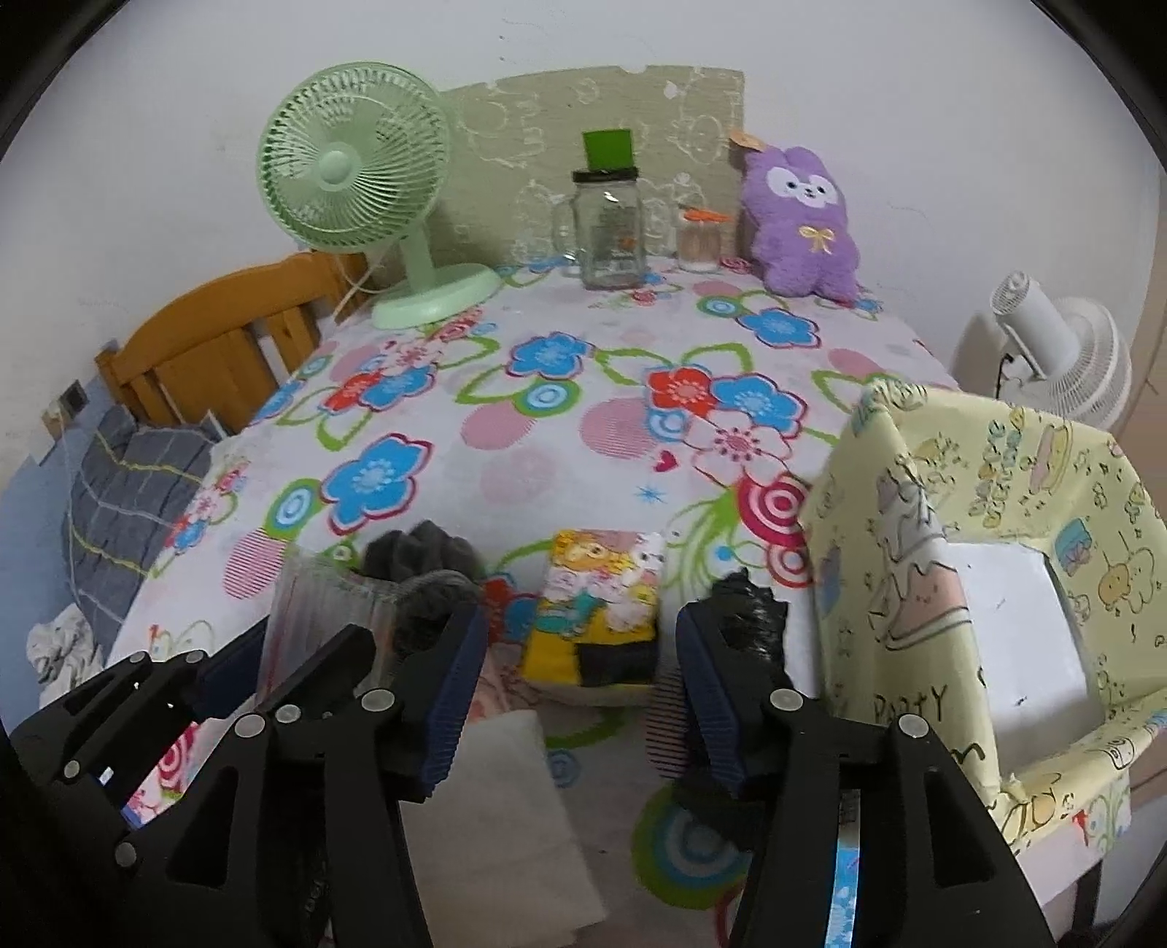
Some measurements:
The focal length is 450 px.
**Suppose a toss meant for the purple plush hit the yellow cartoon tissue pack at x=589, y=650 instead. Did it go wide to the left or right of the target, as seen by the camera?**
left

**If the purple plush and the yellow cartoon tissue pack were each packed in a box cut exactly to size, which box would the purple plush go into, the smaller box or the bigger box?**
the bigger box

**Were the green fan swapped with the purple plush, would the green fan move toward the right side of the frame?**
yes

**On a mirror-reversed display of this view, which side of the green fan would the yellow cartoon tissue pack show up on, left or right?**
left

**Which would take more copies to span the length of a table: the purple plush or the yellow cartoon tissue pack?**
the yellow cartoon tissue pack

